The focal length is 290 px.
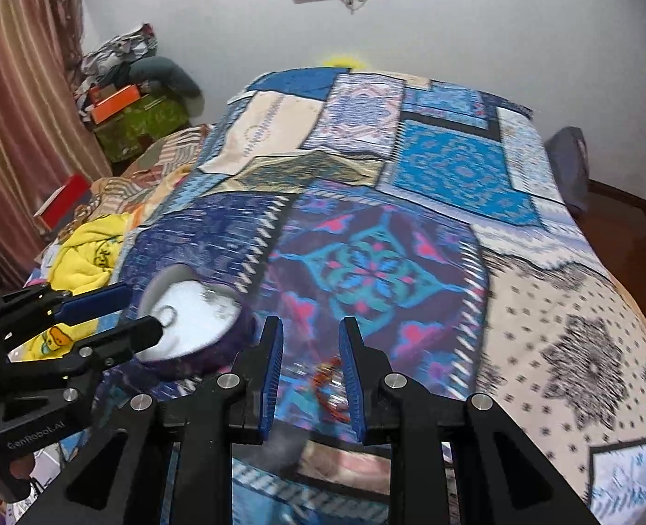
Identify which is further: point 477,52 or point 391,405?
point 477,52

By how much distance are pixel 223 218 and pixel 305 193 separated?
0.094m

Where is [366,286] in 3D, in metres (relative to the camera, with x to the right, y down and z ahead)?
(0.035, 0.019, 0.230)

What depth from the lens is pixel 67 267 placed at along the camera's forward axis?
390mm

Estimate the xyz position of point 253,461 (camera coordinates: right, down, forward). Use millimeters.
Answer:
(-46, 139, 161)

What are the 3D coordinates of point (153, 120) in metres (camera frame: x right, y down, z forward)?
(-0.932, -0.794, 1.252)

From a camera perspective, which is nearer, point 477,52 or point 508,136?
point 508,136

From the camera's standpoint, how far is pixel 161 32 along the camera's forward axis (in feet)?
3.537

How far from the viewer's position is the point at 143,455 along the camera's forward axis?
0.045 m

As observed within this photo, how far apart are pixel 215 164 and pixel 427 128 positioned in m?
0.416

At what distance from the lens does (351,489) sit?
14.4cm

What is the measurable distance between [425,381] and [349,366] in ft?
0.435

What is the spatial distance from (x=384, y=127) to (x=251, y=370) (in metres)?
0.554

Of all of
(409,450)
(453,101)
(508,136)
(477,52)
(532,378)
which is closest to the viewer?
(409,450)

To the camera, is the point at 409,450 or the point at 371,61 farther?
the point at 371,61

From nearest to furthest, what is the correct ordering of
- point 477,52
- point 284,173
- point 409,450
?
point 409,450
point 284,173
point 477,52

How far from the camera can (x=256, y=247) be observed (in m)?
0.274

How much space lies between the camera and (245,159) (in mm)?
501

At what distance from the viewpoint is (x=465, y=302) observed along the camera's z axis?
0.212m

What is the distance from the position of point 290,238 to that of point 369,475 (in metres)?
0.213

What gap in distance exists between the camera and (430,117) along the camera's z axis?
0.516 meters

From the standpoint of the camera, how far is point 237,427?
0.061 m

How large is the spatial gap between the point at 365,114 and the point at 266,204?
0.382m
